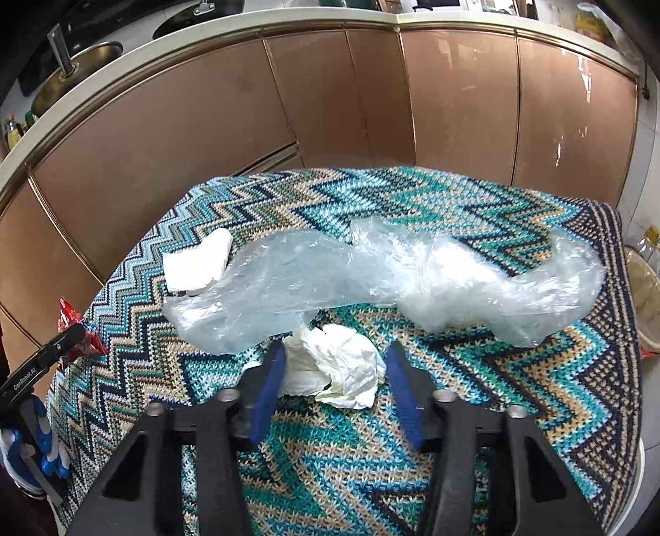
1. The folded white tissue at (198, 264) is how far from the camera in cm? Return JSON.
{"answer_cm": 19.8}
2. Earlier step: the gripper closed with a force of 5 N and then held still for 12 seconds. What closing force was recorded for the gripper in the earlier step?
5 N
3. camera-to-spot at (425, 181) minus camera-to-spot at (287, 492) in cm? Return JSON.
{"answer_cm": 12.9}
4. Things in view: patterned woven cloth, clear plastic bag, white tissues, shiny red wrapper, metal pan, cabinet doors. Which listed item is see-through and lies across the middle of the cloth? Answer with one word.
Bag
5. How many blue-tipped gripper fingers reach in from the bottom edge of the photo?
Two fingers
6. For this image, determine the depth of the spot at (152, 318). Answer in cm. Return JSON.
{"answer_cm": 19.2}
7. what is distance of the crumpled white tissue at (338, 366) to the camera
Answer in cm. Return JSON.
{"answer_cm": 11.1}
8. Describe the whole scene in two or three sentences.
A wide-angle view looks down on a round surface covered with a zigzag-patterned cloth, with a clear plastic bag and white tissues lying on it. Dark gripper fingers with blue tips reach in from the bottom edge. Behind the surface is a curved-looking run of glossy brownish kitchen cabinets with a pale counter and some cookware on top.
